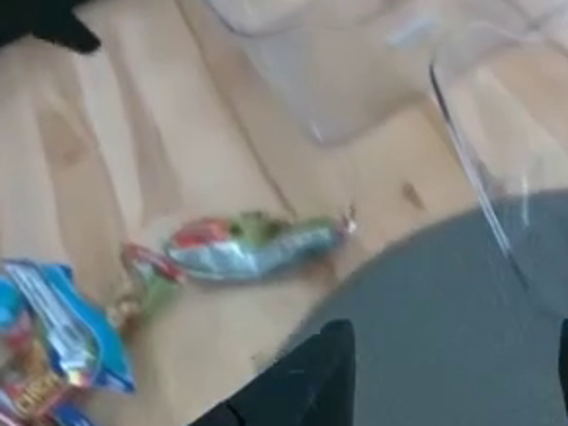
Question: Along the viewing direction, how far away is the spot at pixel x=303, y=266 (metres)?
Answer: I'd say 0.383m.

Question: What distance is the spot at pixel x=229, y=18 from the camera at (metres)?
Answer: Maybe 0.547m.

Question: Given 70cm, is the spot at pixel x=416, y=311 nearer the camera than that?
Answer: Yes.

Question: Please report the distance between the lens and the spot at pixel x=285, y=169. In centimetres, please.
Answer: Roughly 43.2cm.

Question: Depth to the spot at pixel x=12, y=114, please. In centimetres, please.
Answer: It's roughly 57.3cm from the lens.

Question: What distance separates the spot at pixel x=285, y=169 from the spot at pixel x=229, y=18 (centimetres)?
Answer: Straight line: 17.9cm.

